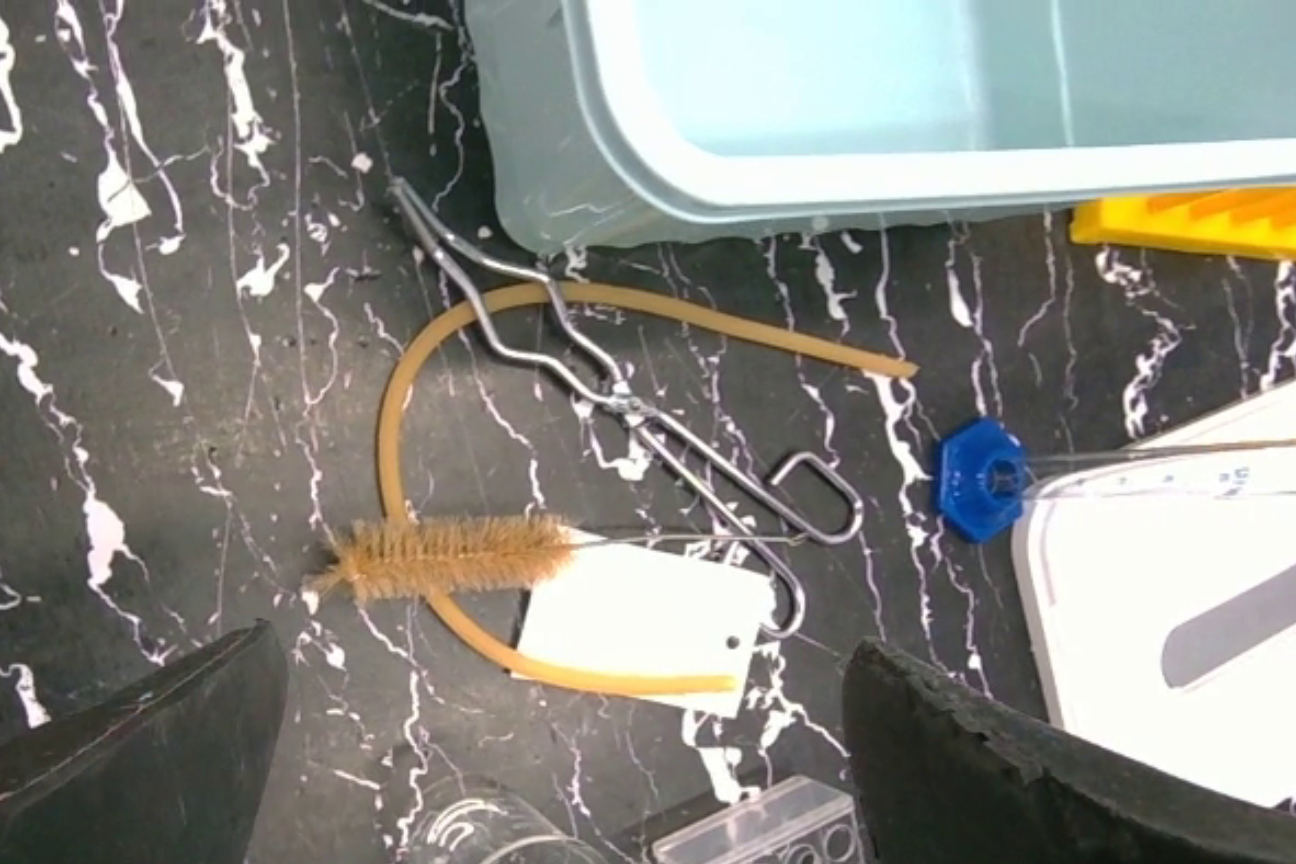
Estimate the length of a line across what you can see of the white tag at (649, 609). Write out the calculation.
Physical size ≈ 4.8 cm
Endpoints: (634, 672), (664, 553)
Size in pixels = √((664 − 634)² + (672 − 553)²) = 123 px
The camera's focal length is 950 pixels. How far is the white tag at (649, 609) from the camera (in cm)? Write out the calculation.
Distance = focal length × physical size ÷ size in pixels = 950 × 4.8 ÷ 123 = 37.1 cm
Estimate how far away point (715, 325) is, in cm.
38.3
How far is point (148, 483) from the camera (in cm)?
30.7
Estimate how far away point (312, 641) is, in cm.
32.8
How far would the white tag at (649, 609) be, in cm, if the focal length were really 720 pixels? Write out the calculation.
Distance = focal length × physical size ÷ size in pixels = 720 × 4.8 ÷ 123 = 28.1 cm
